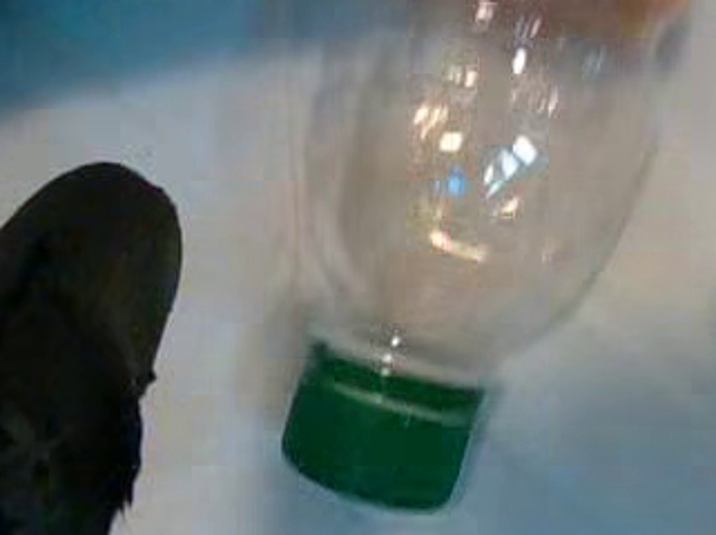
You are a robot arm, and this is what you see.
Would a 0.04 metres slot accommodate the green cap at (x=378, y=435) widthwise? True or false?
true

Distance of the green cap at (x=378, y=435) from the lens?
Estimated at 16.0 centimetres.

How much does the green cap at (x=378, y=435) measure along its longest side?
close to 3.3 centimetres

